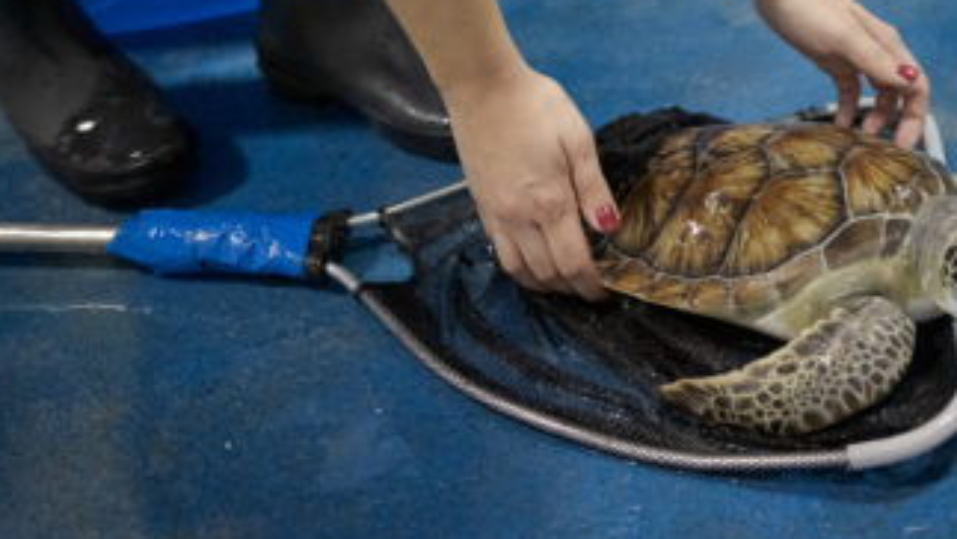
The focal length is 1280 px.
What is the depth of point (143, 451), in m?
0.85
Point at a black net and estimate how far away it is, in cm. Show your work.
Location: (611, 342)
Opposite edges: (368, 288), (931, 419)
Size in the image = √((931 - 368)² + (419 - 288)²) = 578 px
Physical size ≈ 39.3 cm
Distance = focal length × physical size / size in the image = 1280 × 39.3 / 578 = 87.0 cm
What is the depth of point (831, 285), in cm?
86.0
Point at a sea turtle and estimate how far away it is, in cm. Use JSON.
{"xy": [831, 259], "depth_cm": 85.8}
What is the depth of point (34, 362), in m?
0.92
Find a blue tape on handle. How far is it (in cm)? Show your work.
Location: (214, 241)
Opposite edges: (111, 241), (309, 244)
Size in the image = √((309 - 111)² + (244 - 241)²) = 198 px
Physical size ≈ 14.8 cm
Distance = focal length × physical size / size in the image = 1280 × 14.8 / 198 = 95.7 cm
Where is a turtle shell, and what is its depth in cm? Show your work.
Location: (762, 214)
Opposite edges: (599, 253), (949, 173)
Size in the image = √((949 - 599)² + (253 - 173)²) = 359 px
Physical size ≈ 24.9 cm
Distance = focal length × physical size / size in the image = 1280 × 24.9 / 359 = 88.8 cm
